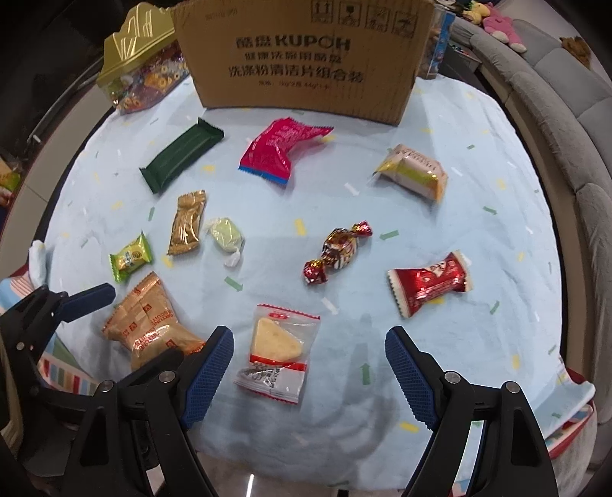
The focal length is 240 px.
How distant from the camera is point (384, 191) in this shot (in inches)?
7.16

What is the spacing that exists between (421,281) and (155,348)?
6.84 inches

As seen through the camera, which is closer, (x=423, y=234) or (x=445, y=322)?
(x=445, y=322)

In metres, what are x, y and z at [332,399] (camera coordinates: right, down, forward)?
(0.015, 0.088, 0.133)

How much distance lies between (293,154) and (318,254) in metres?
0.098

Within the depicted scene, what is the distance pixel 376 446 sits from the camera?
120 mm

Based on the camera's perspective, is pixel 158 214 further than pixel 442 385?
Yes

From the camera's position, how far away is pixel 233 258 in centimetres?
16.3

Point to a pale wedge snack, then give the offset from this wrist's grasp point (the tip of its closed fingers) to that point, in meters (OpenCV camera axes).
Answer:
(277,344), offset (-0.021, 0.014, 0.010)

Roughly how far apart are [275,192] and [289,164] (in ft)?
0.085

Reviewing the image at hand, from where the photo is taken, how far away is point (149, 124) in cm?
22.8

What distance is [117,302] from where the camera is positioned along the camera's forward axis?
154mm

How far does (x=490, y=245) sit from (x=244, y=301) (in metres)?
0.209

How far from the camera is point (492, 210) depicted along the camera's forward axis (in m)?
0.176

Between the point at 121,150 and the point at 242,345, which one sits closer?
the point at 242,345

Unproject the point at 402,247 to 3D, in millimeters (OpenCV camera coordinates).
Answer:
(69, -12, 166)

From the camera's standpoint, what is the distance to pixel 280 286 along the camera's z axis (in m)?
0.159

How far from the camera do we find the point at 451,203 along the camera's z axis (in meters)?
0.178
